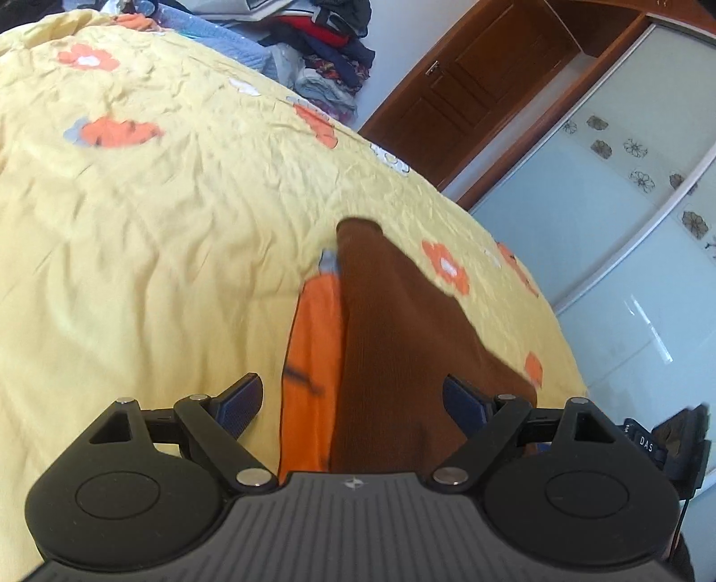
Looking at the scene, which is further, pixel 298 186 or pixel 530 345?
pixel 530 345

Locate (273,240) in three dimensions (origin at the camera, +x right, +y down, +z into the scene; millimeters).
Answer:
(-64, -47, 257)

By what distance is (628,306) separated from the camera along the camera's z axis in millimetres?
778

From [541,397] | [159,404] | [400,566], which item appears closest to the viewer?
[400,566]

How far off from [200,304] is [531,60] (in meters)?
2.947

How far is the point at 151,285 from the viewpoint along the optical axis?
16.3cm

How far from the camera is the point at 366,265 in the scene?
26.9cm

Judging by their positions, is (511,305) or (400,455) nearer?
(400,455)

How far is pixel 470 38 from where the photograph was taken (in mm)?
1774

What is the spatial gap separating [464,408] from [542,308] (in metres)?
0.734

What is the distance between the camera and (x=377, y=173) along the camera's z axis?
1.743 ft

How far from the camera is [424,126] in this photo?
90.20 inches

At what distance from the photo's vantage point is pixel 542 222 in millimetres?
1200

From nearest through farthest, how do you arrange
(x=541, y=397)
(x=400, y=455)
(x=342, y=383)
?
1. (x=400, y=455)
2. (x=342, y=383)
3. (x=541, y=397)

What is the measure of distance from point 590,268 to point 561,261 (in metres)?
0.134

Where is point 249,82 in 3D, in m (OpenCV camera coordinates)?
(-0.180, -0.376, 0.473)

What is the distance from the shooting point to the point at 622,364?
2.424 ft

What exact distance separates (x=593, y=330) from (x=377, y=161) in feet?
2.772

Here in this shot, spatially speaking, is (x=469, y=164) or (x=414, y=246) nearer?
(x=414, y=246)

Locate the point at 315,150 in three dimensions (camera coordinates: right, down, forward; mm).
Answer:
(-54, -211, 439)

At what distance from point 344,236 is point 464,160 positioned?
267.3 centimetres

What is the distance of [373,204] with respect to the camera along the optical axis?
0.442 metres

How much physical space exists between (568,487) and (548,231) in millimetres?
1365
